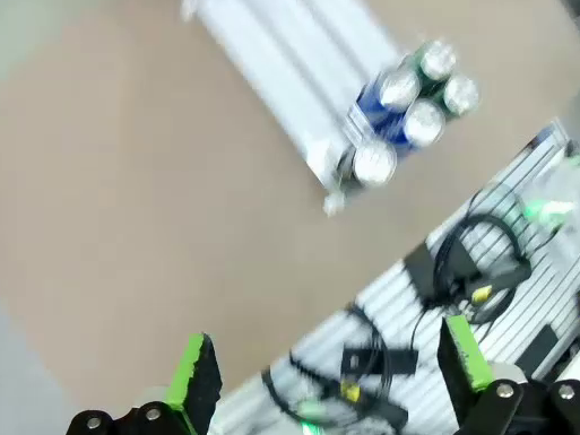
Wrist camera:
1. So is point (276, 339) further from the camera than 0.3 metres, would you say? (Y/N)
Y
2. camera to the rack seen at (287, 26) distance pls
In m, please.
0.569 metres
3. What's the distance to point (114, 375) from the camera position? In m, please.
0.532 metres
